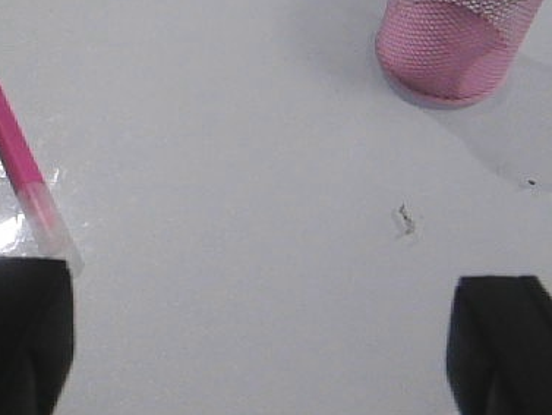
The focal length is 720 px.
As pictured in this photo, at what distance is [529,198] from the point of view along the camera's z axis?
1.282ft

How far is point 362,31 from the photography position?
0.442 m

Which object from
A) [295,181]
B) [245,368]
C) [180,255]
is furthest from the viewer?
[295,181]

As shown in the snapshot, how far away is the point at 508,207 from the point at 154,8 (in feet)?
0.798

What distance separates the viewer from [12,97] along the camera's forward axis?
405mm

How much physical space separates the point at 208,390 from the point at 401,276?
0.110 meters

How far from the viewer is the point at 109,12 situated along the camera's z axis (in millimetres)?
440

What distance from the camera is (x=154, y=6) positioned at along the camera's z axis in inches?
17.49

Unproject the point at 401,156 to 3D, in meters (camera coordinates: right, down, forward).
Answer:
(0.070, -0.029, 0.399)

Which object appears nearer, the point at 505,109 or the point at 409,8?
the point at 409,8

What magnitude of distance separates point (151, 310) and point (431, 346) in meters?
0.134

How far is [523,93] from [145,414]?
277 millimetres

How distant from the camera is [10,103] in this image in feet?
1.324

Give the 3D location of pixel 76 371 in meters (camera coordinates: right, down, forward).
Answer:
(-0.090, 0.074, 0.334)

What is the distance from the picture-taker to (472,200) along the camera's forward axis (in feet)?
1.274

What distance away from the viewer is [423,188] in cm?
39.0

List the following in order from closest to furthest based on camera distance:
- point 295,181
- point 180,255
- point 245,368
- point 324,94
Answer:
1. point 245,368
2. point 180,255
3. point 295,181
4. point 324,94

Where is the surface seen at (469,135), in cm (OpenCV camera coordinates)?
(11.0, -4.1, 40.9)

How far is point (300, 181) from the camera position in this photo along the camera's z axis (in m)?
0.388

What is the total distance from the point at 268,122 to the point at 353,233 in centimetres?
8.2

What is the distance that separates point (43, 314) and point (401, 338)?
0.272 metres

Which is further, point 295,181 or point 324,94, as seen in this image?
point 324,94

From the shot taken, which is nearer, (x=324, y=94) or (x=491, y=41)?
(x=491, y=41)
